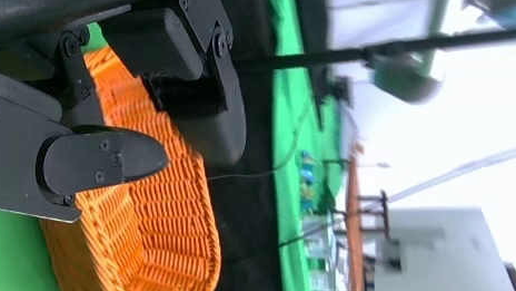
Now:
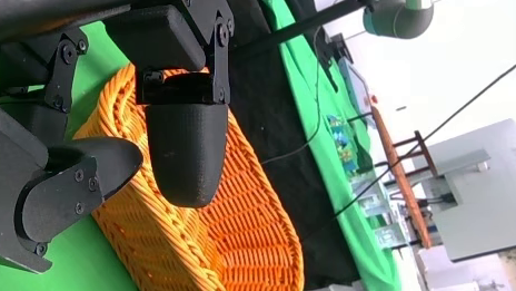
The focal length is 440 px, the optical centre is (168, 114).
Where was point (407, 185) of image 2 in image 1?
[357, 239]
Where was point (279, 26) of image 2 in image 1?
[281, 52]
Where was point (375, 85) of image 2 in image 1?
[367, 135]
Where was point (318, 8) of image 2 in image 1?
[332, 46]
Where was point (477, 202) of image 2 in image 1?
[421, 275]
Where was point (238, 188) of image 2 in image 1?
[178, 194]
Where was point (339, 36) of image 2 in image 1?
[346, 78]
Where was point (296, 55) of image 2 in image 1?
[288, 84]
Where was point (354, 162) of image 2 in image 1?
[313, 202]
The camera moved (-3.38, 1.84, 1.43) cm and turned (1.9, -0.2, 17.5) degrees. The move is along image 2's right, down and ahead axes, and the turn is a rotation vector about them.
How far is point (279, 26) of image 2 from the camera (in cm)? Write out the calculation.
Same point in image 1: (281, 52)
Lens distortion: small
With the camera's turn undone = (281, 52) rotated by (-1.9, 0.2, -17.5) degrees = (260, 35)
Parallax in x = 260 − 279 = -19 px
Pixels from centre = 260 − 168 = 92 px
Depth = (focal length × move right − pixels from centre × move ahead) / parallax = (440 × (-3.38) − 92 × 1.43) / (-19) = (-1487.2 − 131.56) / (-19) = -1618.76 / (-19) = 85.2 cm
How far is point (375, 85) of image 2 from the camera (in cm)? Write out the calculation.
Same point in image 1: (367, 135)
Lens distortion: small
With the camera's turn undone = (367, 135) rotated by (-1.9, 0.2, -17.5) degrees = (368, 88)
Parallax in x = 368 − 375 = -7 px, too small to triangulate
Depth ≈ 191.0 cm
